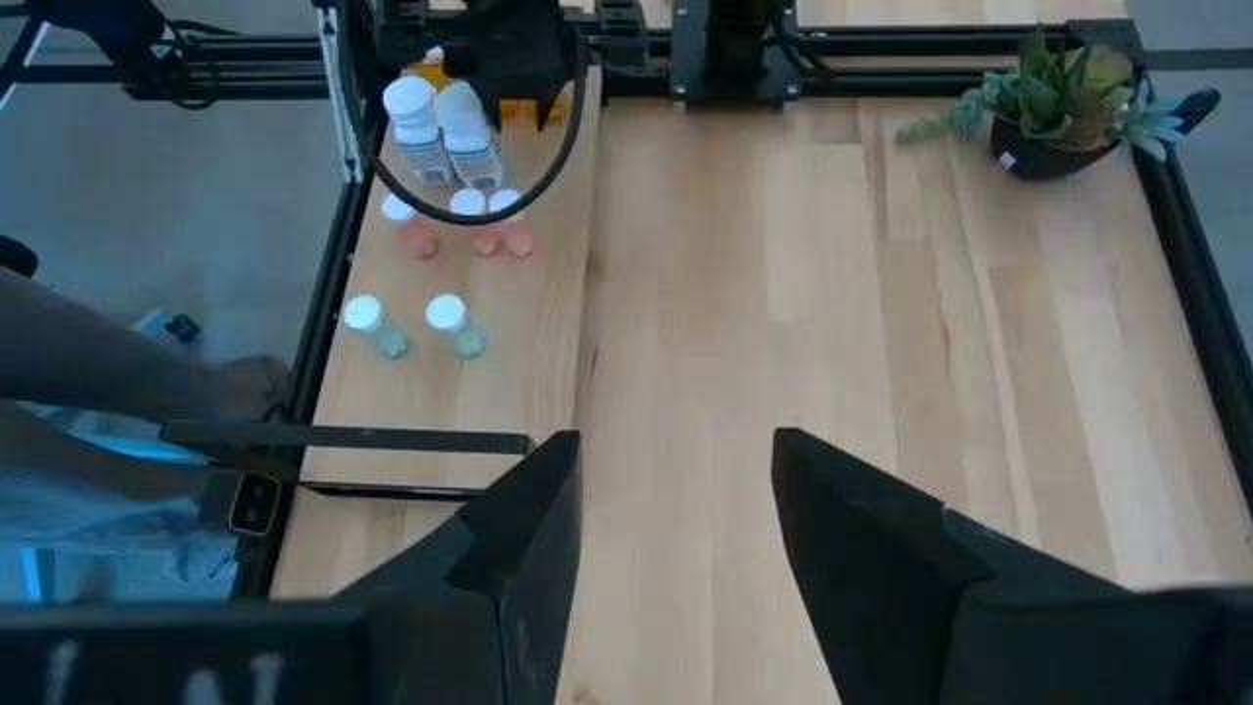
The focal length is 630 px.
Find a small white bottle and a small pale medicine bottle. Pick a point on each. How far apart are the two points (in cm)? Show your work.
Small white bottle: pixel (459, 106), depth ≈ 47.9 cm
Small pale medicine bottle: pixel (367, 322), depth ≈ 43.4 cm
Gap in the image plane ≈ 17.4 cm
Depth gap = 47.9 − 43.4 = 4.5 cm
Straight-line distance = √(gap in the image plane² + depth gap²) = √(17.4² + 4.5²) = 18.0 cm
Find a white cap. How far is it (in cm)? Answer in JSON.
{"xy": [445, 310], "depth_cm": 43.3}
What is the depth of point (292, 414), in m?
0.520
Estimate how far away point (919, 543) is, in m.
0.065
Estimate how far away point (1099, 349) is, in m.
0.504
